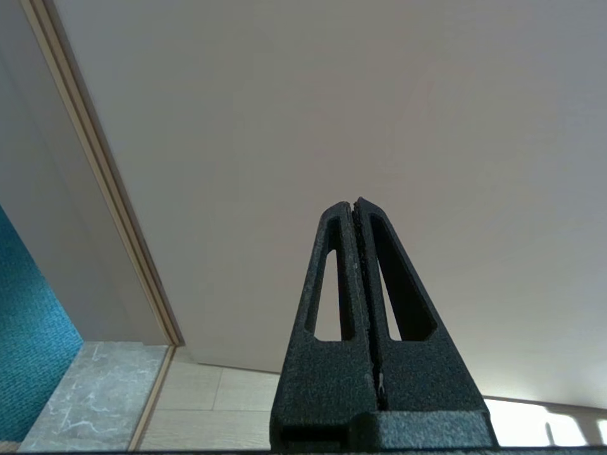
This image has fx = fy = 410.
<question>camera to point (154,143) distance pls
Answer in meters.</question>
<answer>It's roughly 0.655 meters from the lens.</answer>
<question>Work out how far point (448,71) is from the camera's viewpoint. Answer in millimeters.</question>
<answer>About 500 millimeters.</answer>
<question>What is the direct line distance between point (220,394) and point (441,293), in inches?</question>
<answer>Looks like 21.5 inches.</answer>
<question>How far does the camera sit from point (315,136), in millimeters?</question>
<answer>590 millimeters, roughly.</answer>
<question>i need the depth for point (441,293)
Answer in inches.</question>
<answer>About 28.0 inches.</answer>
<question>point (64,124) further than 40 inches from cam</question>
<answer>no</answer>
